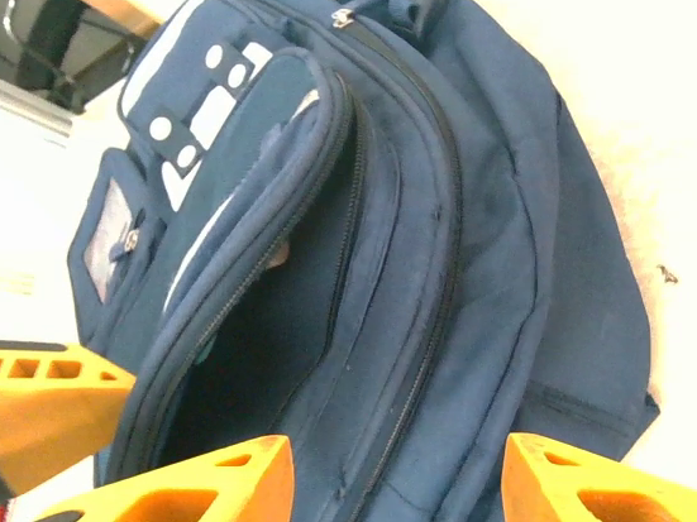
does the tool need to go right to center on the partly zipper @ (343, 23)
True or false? False
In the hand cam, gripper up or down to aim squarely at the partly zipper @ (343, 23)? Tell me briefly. Looks like up.
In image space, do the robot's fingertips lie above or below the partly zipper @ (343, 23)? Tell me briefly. The robot's fingertips appear below the partly zipper @ (343, 23) in the picture.
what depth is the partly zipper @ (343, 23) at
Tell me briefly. Looks like 25.8 centimeters.
